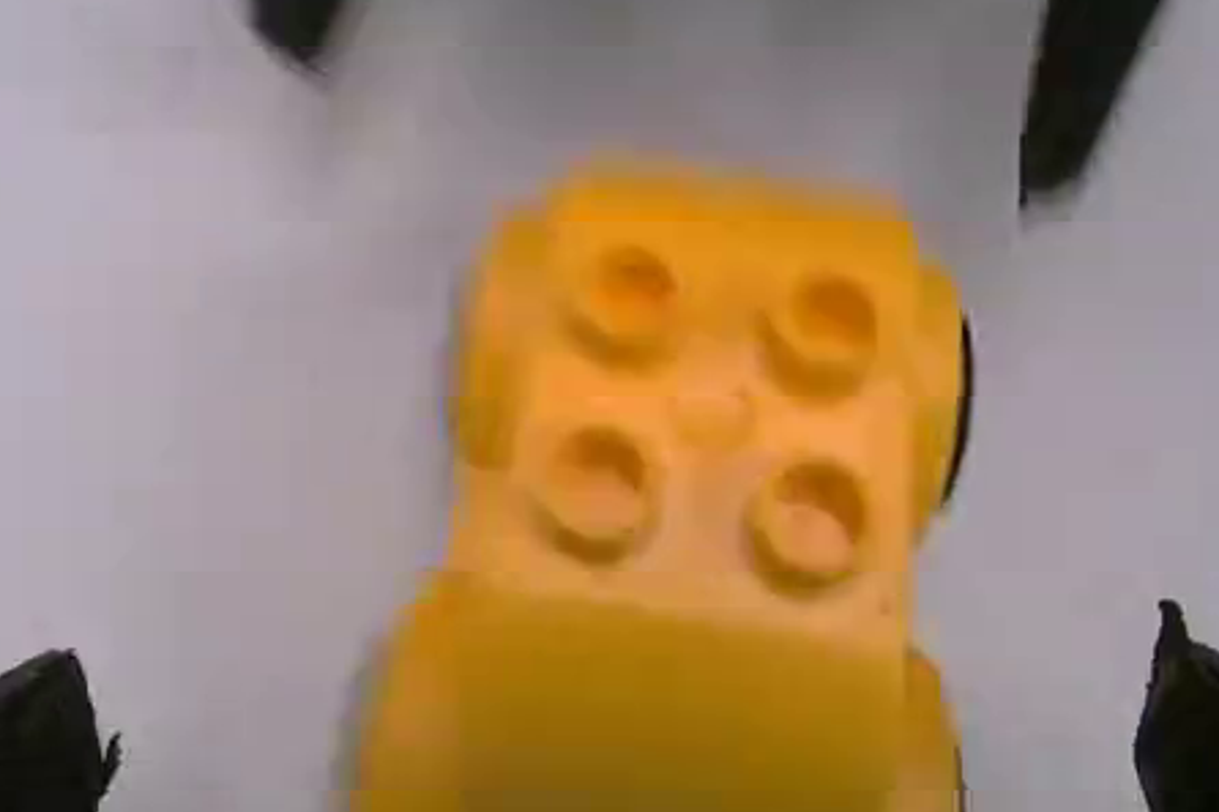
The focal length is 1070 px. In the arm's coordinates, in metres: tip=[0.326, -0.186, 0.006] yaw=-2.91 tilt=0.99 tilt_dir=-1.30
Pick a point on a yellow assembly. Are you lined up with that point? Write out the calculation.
Yellow assembly: pixel (660, 739)
Where the gripper would land if lowered vertically: (619, 706)
Error right in the picture ≈ 0.003 m
Error up in the picture ≈ -0.003 m
Picture right, in the arm's axes = (cos(yaw), sin(yaw)) = (cos(-2.91), sin(-2.91)) = (-0.973, -0.230)
Picture up, in the arm's axes = (-sin(yaw), cos(yaw)) = (0.230, -0.973)
Move = error right · picture right + error up · picture up = 0.003 · (-0.973, -0.230) + (-0.003) · (0.230, -0.973) = (-0.004, 0.002) m
New position = tip + move = (0.326, -0.186) + (-0.004, 0.002) = (0.322, -0.184) m
Distance to move = √((-0.004)² + 0.002²) = 0.004 m
Lined up (within 0.02 m)? 0.004 < 0.02, so yes
